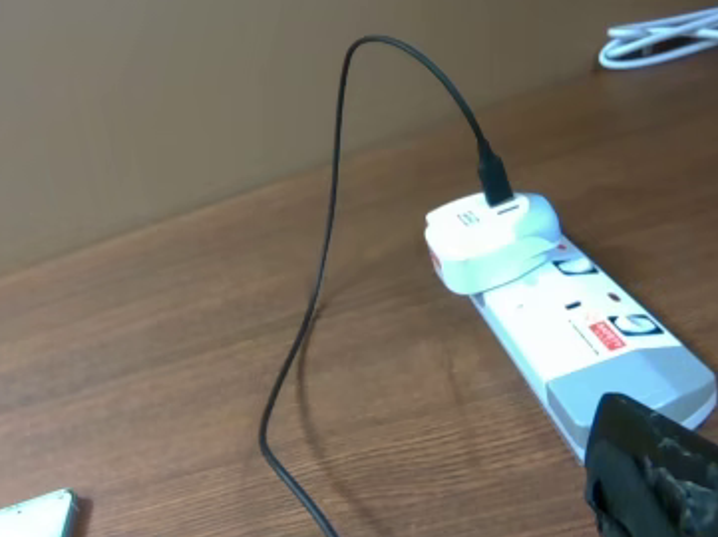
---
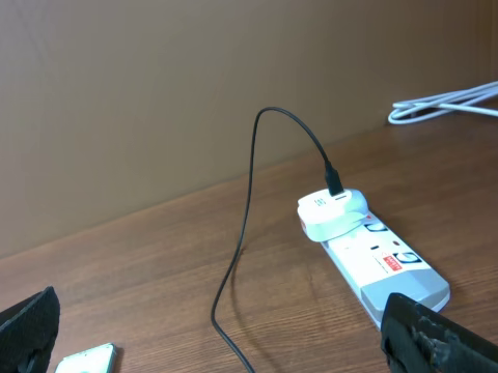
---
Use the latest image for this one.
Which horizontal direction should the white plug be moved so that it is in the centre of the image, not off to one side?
left
